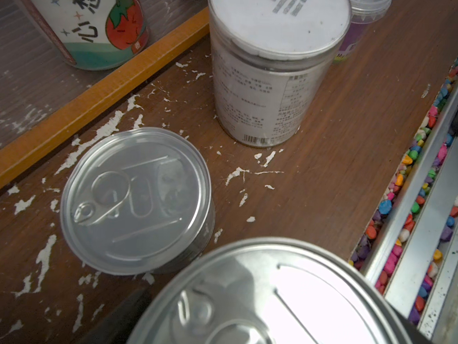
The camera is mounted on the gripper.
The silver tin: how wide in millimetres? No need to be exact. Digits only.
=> 75
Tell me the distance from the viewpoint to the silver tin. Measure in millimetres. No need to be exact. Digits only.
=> 124
